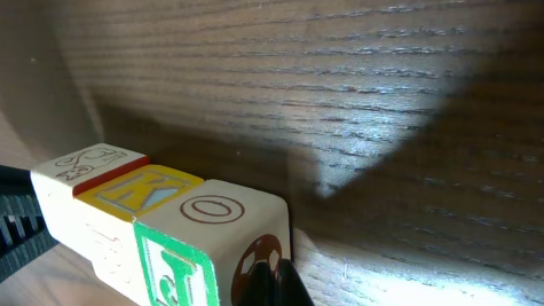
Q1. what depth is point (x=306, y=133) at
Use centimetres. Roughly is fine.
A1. The camera is 9 centimetres from point (x=306, y=133).

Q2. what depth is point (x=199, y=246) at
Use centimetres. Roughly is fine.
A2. The camera is 8 centimetres from point (x=199, y=246).

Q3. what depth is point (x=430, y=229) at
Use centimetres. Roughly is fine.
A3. The camera is 8 centimetres from point (x=430, y=229).

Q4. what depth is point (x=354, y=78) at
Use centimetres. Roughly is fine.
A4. The camera is 8 centimetres from point (x=354, y=78).

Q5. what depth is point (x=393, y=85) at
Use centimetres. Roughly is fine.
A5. The camera is 7 centimetres from point (x=393, y=85).

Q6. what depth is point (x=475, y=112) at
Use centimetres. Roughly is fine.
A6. The camera is 7 centimetres from point (x=475, y=112).

